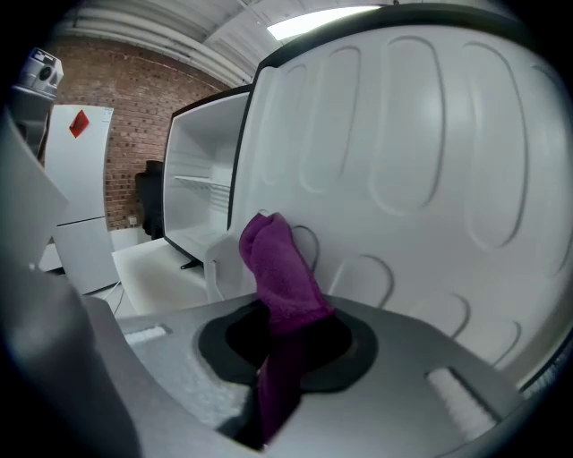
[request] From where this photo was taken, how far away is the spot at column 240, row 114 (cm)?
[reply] 26.7
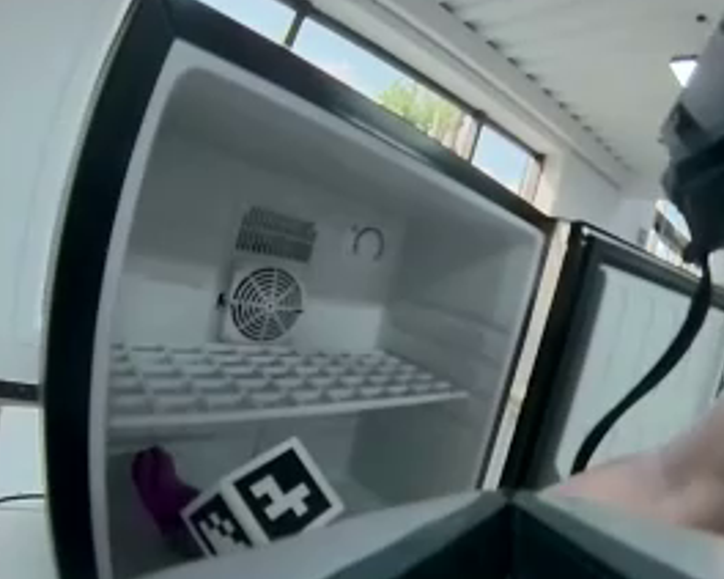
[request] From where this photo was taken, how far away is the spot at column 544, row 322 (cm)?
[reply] 37.6
